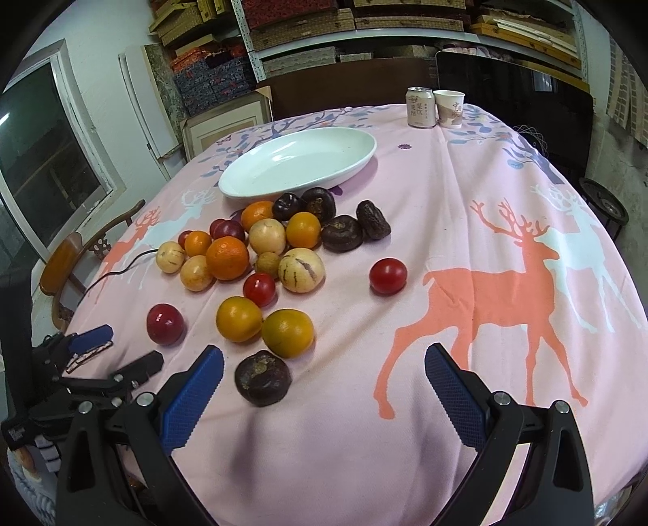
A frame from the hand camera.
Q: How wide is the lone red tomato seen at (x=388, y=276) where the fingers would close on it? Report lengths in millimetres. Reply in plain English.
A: Side to side, the width of the lone red tomato seen at (x=388, y=276) is about 31 millimetres.
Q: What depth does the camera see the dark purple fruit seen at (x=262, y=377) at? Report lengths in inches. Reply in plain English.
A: Along the camera's viewing axis, the dark purple fruit seen at (x=262, y=377) is 6.1 inches out.
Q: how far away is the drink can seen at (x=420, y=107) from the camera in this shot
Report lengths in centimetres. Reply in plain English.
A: The drink can seen at (x=420, y=107) is at a depth of 40.9 centimetres.
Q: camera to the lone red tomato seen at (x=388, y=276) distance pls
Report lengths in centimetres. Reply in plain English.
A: Seen from the camera, the lone red tomato seen at (x=388, y=276) lies at a depth of 19.2 centimetres.
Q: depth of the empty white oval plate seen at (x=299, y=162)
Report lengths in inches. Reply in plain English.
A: The camera sees the empty white oval plate seen at (x=299, y=162) at a depth of 15.7 inches.
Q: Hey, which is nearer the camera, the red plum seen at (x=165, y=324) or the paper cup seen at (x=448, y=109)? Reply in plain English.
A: Of the red plum seen at (x=165, y=324) and the paper cup seen at (x=448, y=109), the shallower in depth is the red plum.
